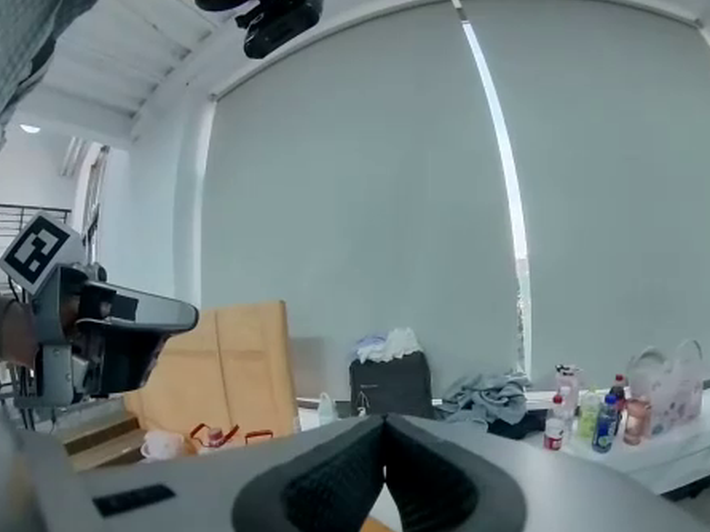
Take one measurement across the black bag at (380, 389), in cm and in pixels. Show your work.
Real span ≈ 30.7 cm
Opposite edges: (351, 393), (429, 384)
Span in pixels = √((429 − 351)² + (393 − 384)²) = 79 px
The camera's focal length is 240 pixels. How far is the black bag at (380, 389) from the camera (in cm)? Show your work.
Distance from the camera = focal length × real span ÷ span in pixels = 240 × 30.7 ÷ 79 = 93.3 cm
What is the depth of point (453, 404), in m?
0.90
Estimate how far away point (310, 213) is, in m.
1.06
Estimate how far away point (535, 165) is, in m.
0.77
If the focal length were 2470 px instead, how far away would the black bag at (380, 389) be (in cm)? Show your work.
Distance from the camera = focal length × real span ÷ span in pixels = 2470 × 30.7 ÷ 79 = 959.9 cm
